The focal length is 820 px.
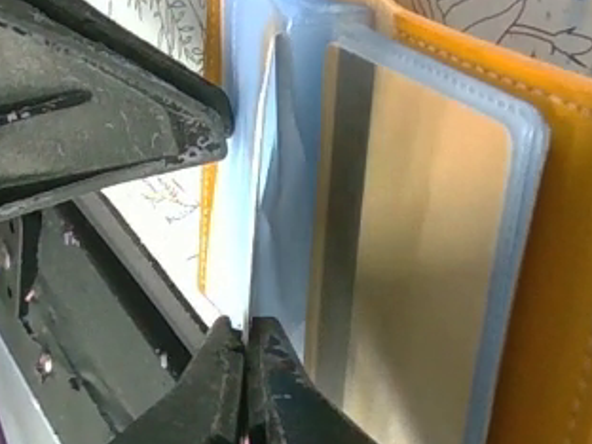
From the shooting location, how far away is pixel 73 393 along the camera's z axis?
1.184 ft

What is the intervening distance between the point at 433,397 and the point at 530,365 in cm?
2.2

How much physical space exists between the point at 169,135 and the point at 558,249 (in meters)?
0.114

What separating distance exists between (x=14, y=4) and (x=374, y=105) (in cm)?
9.7

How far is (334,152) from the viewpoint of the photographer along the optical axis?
15.8cm

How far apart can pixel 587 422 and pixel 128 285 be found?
0.733 feet

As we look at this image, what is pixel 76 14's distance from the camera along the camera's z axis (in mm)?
203

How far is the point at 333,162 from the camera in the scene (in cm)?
15.9

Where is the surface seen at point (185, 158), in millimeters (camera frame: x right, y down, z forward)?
(-28, -16, 204)

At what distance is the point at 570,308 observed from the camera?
0.111 m

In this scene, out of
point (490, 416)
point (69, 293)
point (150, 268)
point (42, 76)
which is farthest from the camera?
point (69, 293)

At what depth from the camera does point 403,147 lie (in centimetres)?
13.5

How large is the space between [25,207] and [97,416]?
165 millimetres

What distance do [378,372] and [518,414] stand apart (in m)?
0.035

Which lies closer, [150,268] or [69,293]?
[150,268]

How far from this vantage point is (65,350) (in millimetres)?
360

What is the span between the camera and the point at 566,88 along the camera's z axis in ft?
0.355

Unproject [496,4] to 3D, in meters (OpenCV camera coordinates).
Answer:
(0.036, -0.040, 0.153)

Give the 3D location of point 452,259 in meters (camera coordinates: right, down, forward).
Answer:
(0.024, 0.006, 0.126)

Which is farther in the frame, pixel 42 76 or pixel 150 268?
pixel 150 268

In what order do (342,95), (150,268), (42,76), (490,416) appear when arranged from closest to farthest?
1. (490,416)
2. (342,95)
3. (42,76)
4. (150,268)

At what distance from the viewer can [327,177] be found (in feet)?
0.533

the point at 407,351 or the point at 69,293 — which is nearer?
the point at 407,351
